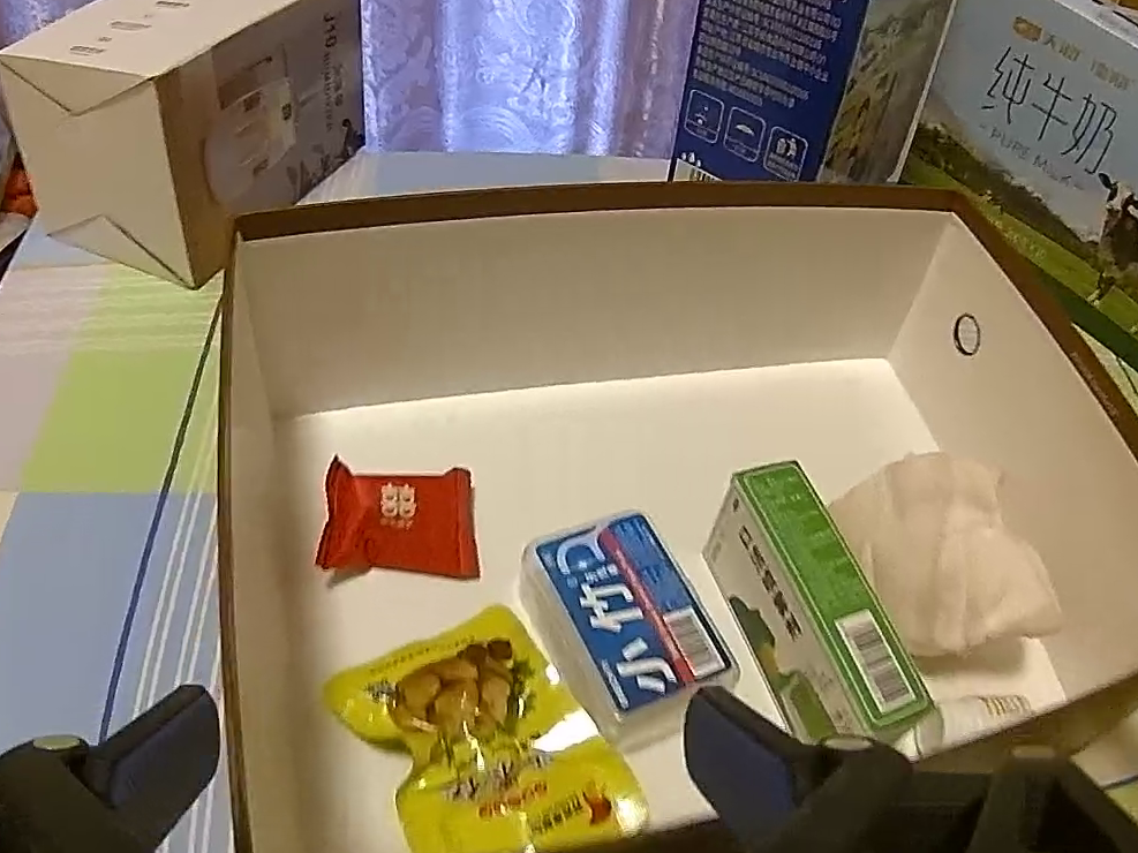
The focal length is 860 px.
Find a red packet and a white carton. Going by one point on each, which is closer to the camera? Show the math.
Red packet: at (383, 521), depth ≈ 34.2 cm
White carton: at (190, 99), depth ≈ 38.5 cm
Depths: 34.2 < 38.5
Closer to the camera: red packet
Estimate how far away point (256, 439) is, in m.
0.318
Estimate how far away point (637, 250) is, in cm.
35.7
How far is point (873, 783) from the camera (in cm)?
8.7
